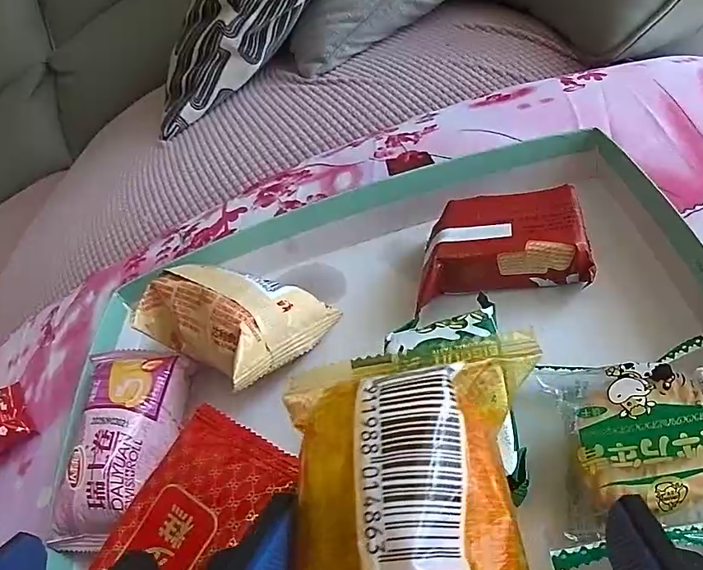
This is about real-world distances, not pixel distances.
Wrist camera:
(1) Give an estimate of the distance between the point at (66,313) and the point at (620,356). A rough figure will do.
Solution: Just about 385 mm.
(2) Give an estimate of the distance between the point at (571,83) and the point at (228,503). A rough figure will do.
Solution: Just about 343 mm.
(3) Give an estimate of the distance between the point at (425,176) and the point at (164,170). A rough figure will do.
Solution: Just about 305 mm.
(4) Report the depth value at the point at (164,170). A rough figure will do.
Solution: Maybe 459 mm.
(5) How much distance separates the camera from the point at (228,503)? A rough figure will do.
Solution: 154 mm or so.
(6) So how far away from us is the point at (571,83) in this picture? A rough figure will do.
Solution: Somewhere near 326 mm.
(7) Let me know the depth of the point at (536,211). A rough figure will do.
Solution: Around 206 mm.
